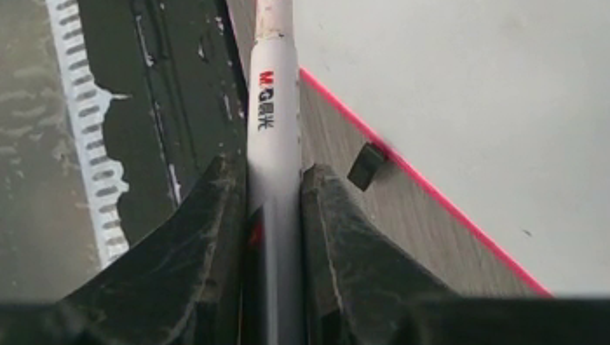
* **depth difference (the spot at pixel column 520, row 33 farther than the spot at pixel column 244, row 279) (millimetres):** 166
* **closest to lens, the spot at pixel column 250, row 164 or the spot at pixel column 513, row 283:** spot at pixel column 250, row 164
* **the spot at pixel column 584, row 51 depth estimate (millimetres):** 263
